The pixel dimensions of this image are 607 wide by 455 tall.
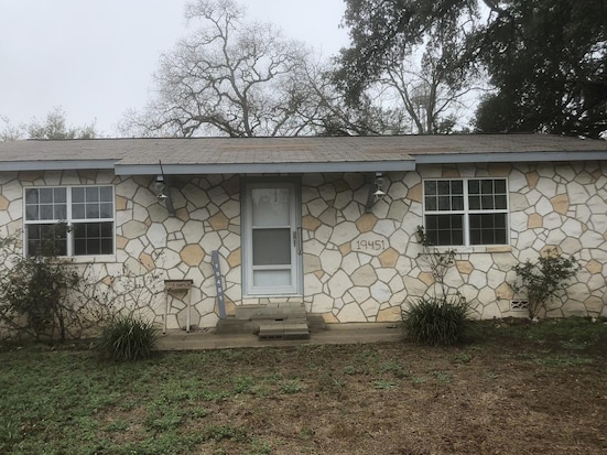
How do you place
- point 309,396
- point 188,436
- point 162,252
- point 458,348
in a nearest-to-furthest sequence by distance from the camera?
1. point 188,436
2. point 309,396
3. point 458,348
4. point 162,252

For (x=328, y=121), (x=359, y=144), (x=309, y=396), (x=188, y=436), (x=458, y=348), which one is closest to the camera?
(x=188, y=436)

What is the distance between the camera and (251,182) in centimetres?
793

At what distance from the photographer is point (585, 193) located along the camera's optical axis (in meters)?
8.05

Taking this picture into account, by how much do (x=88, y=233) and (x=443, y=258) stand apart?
5826mm

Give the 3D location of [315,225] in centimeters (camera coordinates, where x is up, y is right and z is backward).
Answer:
(4, 20, -790)

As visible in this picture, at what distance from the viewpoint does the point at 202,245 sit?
25.5 feet

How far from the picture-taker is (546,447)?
359cm

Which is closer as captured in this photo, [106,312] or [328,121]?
[106,312]

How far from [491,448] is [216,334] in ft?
15.3

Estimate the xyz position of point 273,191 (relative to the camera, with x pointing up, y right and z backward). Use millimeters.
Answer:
(625, -510, -8029)

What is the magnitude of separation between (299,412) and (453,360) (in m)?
2.40

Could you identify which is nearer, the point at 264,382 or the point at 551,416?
the point at 551,416

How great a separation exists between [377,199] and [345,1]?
13.4m

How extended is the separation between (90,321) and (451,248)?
5984mm

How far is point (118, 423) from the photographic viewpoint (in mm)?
4172

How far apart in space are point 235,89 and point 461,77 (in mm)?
15165

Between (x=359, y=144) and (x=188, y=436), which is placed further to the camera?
(x=359, y=144)

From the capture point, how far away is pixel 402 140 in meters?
9.86

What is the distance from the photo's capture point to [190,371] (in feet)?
18.6

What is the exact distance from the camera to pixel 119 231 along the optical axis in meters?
7.62

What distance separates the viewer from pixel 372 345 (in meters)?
6.68

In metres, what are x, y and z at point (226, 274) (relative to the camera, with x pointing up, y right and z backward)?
(-0.78, -1.27, -7.77)
